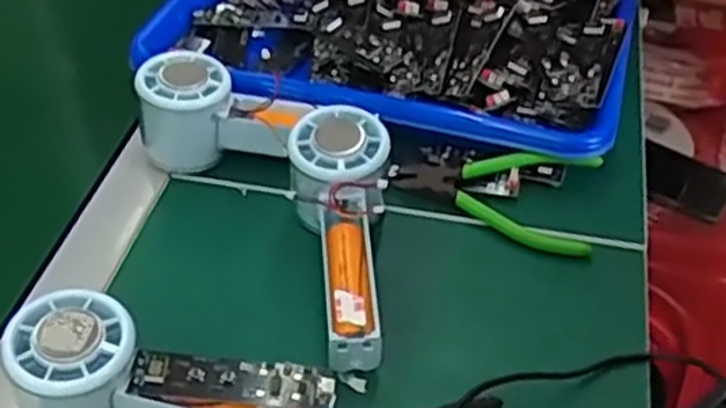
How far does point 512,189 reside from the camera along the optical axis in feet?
1.762

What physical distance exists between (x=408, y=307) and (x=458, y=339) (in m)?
0.032

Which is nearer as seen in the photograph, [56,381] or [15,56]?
[56,381]

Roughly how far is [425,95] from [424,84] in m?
0.010

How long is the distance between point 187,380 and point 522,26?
0.347m

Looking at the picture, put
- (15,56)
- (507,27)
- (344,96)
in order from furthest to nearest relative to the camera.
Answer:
(15,56) > (507,27) > (344,96)

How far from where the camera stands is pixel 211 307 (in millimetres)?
558

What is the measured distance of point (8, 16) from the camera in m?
1.038

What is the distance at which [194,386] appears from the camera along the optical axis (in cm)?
38.2

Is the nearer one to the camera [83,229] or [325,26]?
[83,229]

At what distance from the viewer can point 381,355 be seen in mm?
434

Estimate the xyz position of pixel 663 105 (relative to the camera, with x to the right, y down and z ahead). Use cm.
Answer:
(32.6, -10.7, 93.9)

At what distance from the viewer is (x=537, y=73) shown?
21.86 inches

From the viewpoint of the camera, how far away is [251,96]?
1.774 ft

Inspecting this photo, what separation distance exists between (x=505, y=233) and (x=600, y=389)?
0.387 feet

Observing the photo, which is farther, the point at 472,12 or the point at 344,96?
the point at 472,12

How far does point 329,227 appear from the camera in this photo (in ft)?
1.537

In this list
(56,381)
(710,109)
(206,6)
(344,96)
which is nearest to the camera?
(56,381)

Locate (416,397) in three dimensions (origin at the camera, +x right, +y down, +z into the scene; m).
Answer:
(0.027, 0.098, 0.431)

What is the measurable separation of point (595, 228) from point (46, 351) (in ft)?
1.039

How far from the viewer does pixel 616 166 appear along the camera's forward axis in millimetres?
535

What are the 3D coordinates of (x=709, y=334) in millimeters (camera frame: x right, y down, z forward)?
(360, 135, 893)

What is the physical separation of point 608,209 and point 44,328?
330 millimetres
